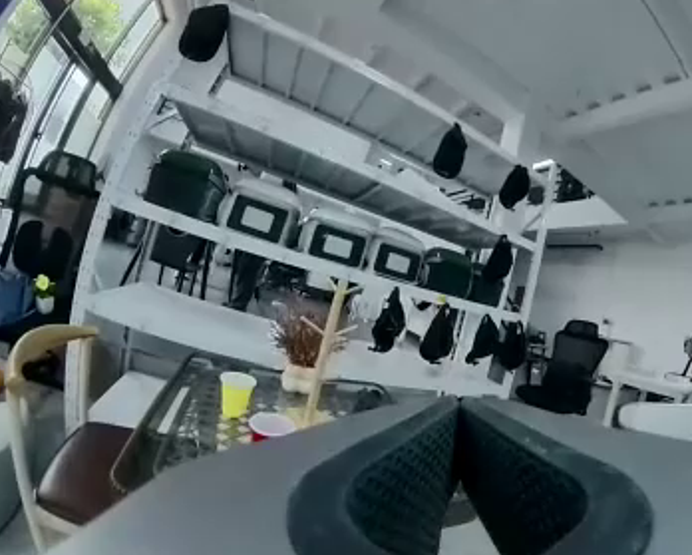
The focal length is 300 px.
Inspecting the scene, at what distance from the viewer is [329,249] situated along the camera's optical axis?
133.1cm

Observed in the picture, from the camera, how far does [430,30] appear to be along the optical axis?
170.1 cm

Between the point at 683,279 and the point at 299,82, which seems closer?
the point at 299,82

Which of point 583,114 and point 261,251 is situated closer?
point 261,251

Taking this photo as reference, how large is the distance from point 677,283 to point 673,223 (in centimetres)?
97.2

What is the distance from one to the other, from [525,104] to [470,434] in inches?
106.50

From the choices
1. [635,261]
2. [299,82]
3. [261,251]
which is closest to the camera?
[261,251]

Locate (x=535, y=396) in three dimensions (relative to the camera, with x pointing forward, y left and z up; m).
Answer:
(1.931, -1.395, -0.977)

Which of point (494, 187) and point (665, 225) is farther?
point (665, 225)

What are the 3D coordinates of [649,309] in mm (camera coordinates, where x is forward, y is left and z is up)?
(2887, -4279, -587)

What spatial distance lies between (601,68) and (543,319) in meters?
4.243

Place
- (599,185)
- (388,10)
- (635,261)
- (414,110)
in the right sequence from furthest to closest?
(635,261)
(599,185)
(388,10)
(414,110)

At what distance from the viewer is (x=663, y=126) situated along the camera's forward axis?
1.356 m

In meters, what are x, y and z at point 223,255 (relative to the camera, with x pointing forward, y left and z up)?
(4.591, 1.816, 0.301)

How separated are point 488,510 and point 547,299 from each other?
5.559 metres

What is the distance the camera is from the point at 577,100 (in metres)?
1.712

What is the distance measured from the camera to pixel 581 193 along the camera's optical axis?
356.0 centimetres

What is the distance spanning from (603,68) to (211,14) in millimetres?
2379

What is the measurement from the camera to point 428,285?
1453 millimetres

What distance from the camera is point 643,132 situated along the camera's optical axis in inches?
61.14

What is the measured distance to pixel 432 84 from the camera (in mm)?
2922

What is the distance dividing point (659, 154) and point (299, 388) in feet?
11.182

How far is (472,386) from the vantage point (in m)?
1.412
